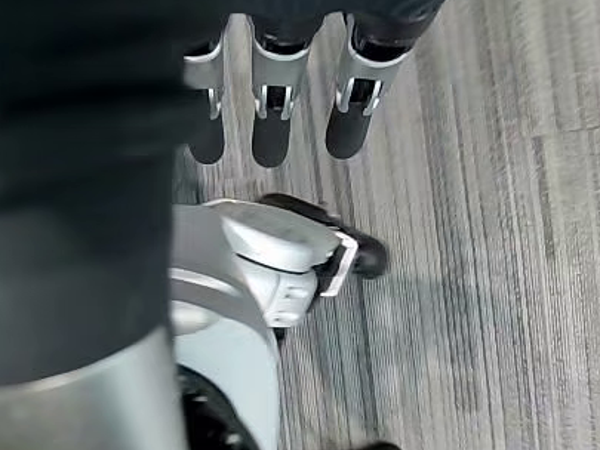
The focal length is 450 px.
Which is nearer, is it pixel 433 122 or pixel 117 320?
pixel 117 320

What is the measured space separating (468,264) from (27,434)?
0.602 metres

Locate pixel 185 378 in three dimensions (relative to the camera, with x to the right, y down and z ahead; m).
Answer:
(-0.026, 0.035, 0.098)

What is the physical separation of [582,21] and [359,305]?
1.421ft

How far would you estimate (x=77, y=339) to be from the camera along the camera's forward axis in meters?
0.060

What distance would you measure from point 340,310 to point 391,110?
10.91 inches

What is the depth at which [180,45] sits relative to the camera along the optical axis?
5.8 cm

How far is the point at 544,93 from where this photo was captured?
23.74 inches

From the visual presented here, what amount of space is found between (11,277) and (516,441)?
2.240ft

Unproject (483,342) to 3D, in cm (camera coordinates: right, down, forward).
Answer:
(22.9, 15.1, 60.6)

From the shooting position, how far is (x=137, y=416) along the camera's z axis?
6.6 cm

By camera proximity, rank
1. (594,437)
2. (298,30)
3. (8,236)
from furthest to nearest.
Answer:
(594,437) > (298,30) > (8,236)

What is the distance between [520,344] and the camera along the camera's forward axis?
60.2cm

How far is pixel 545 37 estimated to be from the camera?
1.973 ft

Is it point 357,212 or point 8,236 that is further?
point 357,212

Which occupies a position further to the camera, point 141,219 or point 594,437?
point 594,437

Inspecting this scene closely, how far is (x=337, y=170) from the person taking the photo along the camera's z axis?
2.085 feet

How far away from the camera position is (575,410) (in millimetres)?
597

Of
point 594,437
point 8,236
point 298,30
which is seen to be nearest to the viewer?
point 8,236

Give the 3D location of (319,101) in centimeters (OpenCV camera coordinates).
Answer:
(2.4, -17.1, 64.0)

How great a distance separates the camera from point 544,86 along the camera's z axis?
602 mm

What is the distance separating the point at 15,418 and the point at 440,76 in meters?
0.635

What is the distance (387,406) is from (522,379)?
16.7 centimetres
